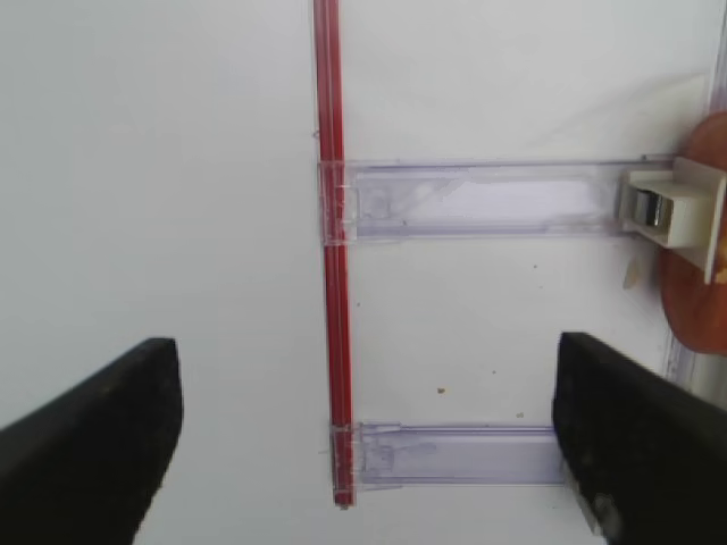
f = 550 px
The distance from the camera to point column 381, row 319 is 27.3 cm.
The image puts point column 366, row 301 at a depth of 27.0 cm.
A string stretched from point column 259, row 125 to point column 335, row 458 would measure 17.9 cm.
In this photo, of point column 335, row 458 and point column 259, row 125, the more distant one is point column 335, row 458.
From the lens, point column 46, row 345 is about 28.5 cm away.
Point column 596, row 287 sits 26.4 cm from the camera.
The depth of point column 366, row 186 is 25.2 cm.
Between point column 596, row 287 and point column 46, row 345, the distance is 27.4 cm.
